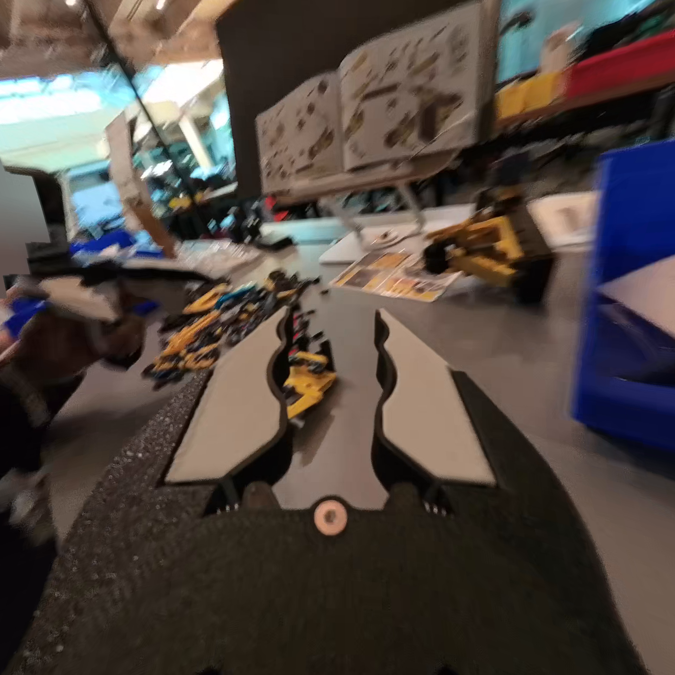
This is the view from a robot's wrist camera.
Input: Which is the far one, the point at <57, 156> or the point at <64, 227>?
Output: Of the point at <57, 156> and the point at <64, 227>, the one farther from the camera is the point at <57, 156>.
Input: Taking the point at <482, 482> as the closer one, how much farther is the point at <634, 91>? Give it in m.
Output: Relative to the camera, the point at <634, 91> is deeper than the point at <482, 482> by 0.959 m.
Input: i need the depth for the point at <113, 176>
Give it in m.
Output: In camera coordinates, the point at <113, 176> has a depth of 1.336 m.
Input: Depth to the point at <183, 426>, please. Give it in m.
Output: The point at <183, 426> appears at a camera distance of 0.074 m.
